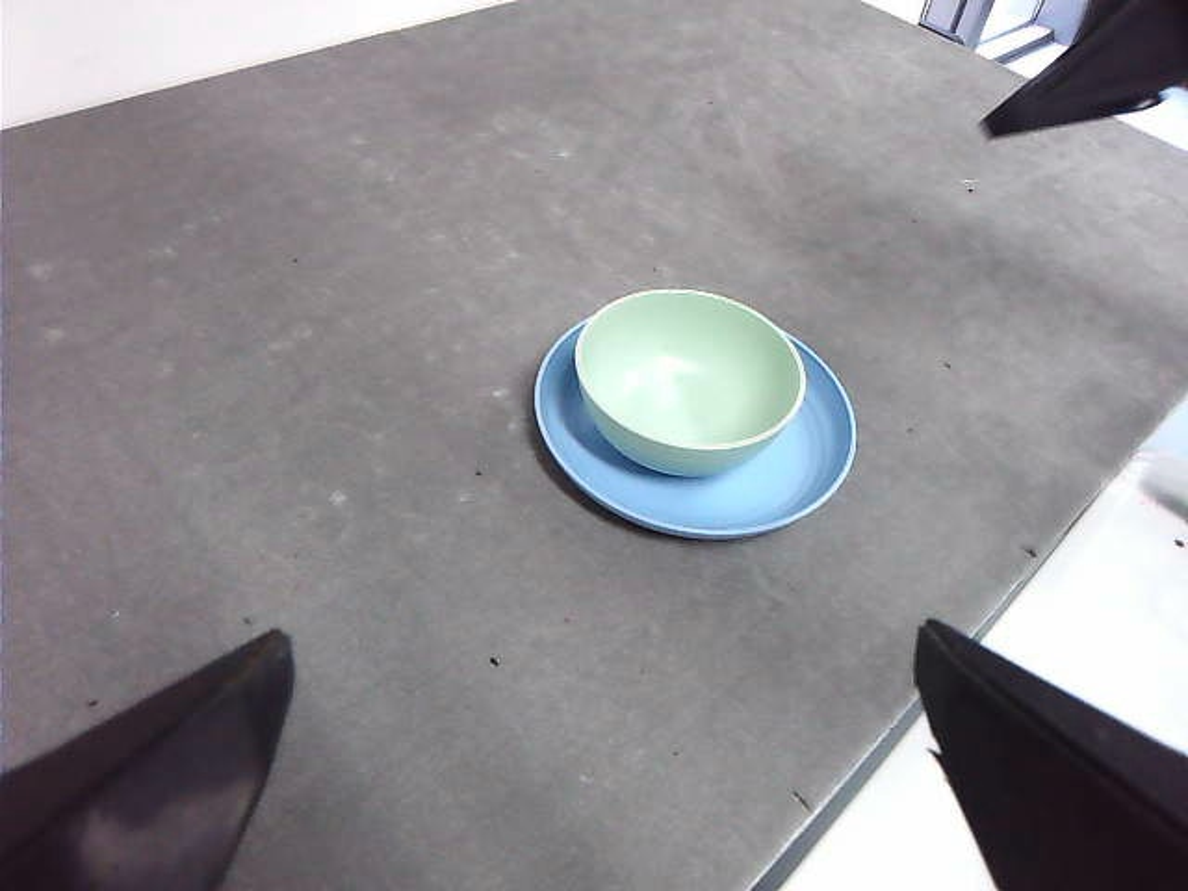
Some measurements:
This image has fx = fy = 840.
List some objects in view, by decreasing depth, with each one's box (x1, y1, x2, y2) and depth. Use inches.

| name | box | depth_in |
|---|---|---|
| light green bowl | [575, 290, 806, 477] | 21.9 |
| blue plate | [535, 323, 856, 538] | 20.1 |

